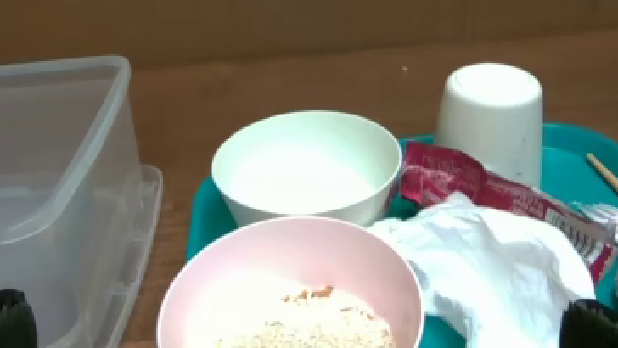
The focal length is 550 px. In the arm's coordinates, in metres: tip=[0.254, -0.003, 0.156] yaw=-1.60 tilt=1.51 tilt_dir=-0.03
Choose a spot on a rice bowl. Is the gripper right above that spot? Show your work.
Rice bowl: pixel (289, 311)
Going straight down, the gripper lands: below the image
Offset right in the image ≈ -0.015 m
Offset up in the image ≈ 0.135 m
Image right, in the arm's axes = (cos(yaw), sin(yaw)) = (cos(-1.60), sin(-1.60)) = (-0.029, -1.000)
Image up, in the arm's axes = (-sin(yaw), cos(yaw)) = (1.000, -0.029)
Move = offset right × image right + offset up × image up = -0.015 × (-0.029, -1.000) + 0.135 × (1.000, -0.029) = (0.135, 0.011) m
Goal = tip + move = (0.254, -0.003) + (0.135, 0.011) = (0.389, 0.008) m
Distance to move = √(0.135² + 0.011²) = 0.135 m
Lined up (within 0.02 m)? 0.135 ≥ 0.02, so no
